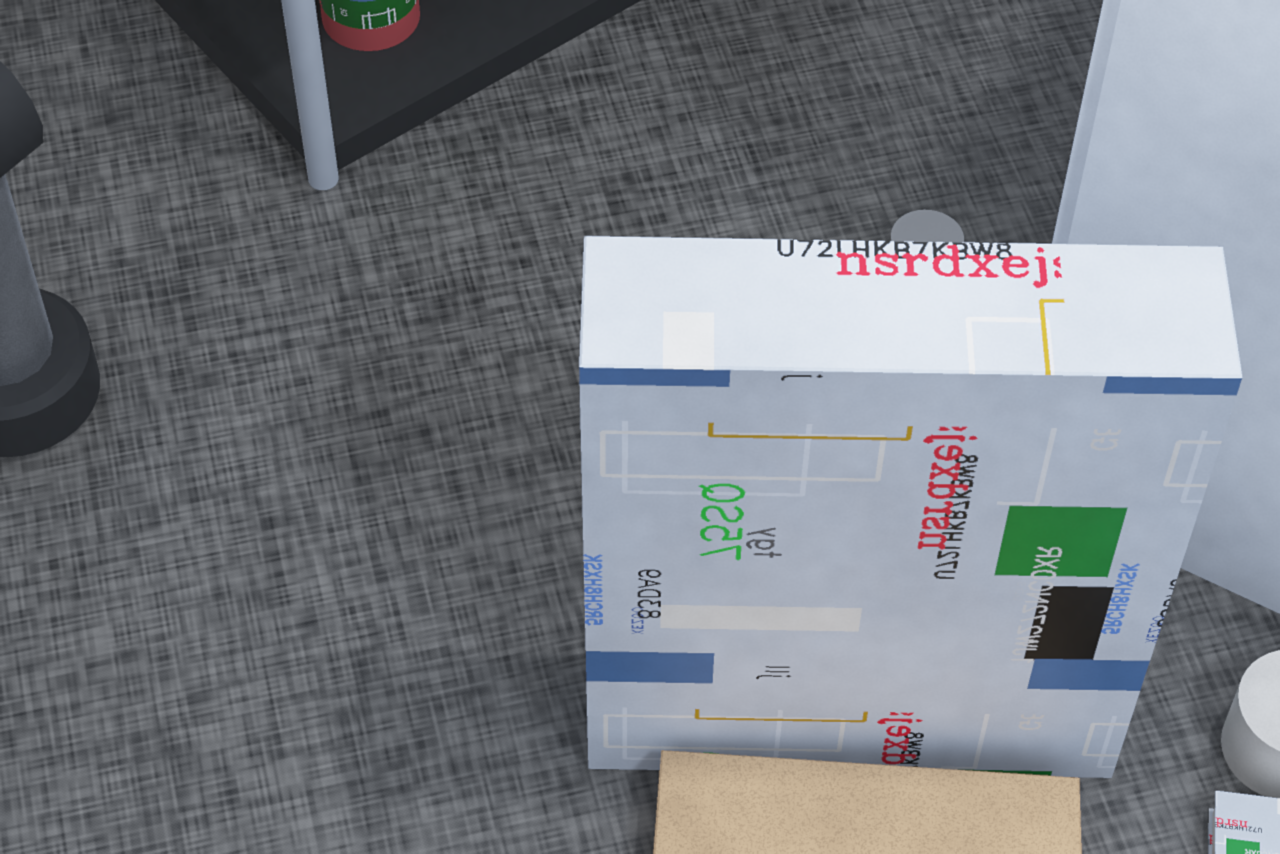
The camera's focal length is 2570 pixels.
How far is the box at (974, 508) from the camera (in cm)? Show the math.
Real span ~ 21.1 cm
Opposite edges: (582, 502), (1197, 512)
Span in the image = sqrt((1197 - 582)**2 + (512 - 502)**2) = 615 px
Distance from the camera = focal length * real span / span in the image = 2570 * 21.1 / 615 = 88.2 cm
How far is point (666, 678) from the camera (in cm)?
97.9
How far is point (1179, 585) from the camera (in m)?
1.092
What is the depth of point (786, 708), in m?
0.996
